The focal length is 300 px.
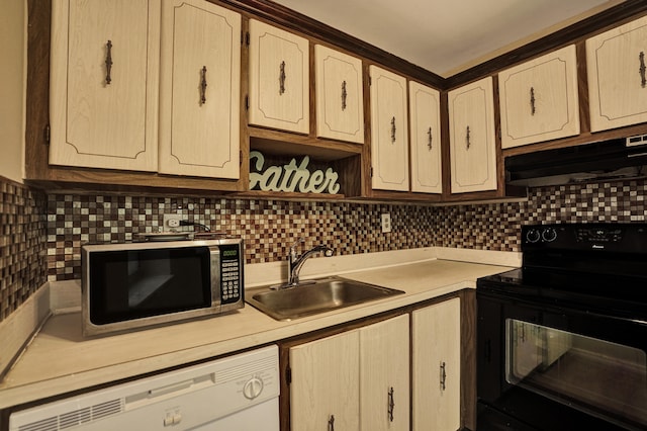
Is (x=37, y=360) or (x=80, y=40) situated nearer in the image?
(x=37, y=360)

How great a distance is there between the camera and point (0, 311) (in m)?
0.69

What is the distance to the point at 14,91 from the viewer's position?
83 cm

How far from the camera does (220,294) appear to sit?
105 centimetres

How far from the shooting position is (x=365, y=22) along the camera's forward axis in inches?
69.6

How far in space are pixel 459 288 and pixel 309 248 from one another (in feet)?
2.77

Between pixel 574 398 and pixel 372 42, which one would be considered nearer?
pixel 574 398

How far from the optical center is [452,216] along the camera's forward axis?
238 centimetres

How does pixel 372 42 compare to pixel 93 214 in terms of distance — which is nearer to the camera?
pixel 93 214

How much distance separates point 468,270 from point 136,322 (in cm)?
180

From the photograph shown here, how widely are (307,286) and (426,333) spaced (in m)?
0.62

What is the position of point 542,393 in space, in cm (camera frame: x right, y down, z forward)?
(97, 79, 134)

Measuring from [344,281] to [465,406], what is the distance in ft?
2.99

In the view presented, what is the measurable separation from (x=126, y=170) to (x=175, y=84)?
1.20 feet

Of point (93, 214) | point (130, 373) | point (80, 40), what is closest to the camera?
point (130, 373)

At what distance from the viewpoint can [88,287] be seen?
0.84 meters

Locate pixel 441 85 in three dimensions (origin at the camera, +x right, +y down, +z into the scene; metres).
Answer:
(0.81, -0.89, 2.05)

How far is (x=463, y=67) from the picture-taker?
7.59ft

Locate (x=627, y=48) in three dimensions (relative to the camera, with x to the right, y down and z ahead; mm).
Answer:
(1373, -756, 1355)

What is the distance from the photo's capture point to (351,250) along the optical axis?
76.5 inches

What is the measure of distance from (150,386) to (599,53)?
2.22 m

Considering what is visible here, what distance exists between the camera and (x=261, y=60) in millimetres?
1306

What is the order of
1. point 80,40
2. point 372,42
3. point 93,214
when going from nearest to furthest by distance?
point 80,40, point 93,214, point 372,42
